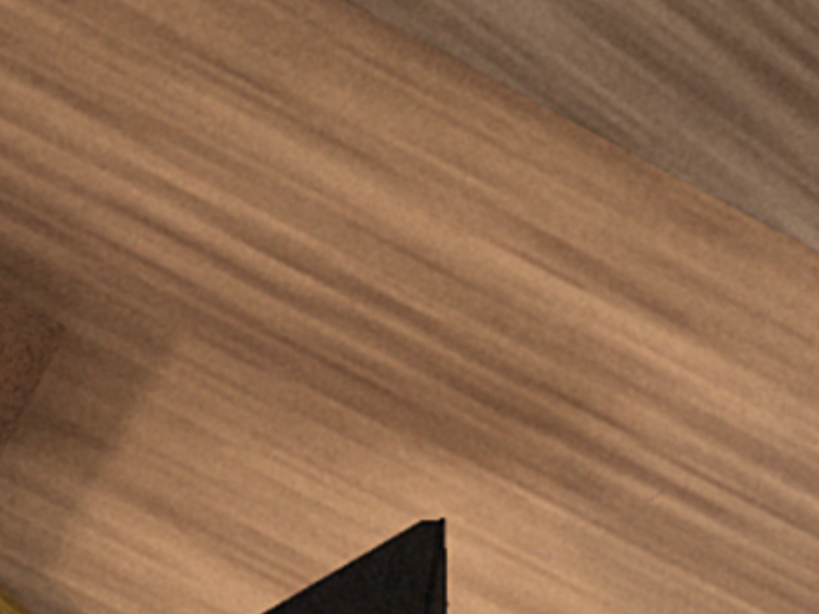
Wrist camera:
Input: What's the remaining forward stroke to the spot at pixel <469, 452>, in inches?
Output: That'd be 1.8 in.
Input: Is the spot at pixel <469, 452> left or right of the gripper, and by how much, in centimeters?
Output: Close to 3.7 cm to the left.
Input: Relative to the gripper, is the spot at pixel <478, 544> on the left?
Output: yes
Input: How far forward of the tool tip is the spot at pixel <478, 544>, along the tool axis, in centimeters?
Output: 4.5 cm ahead.
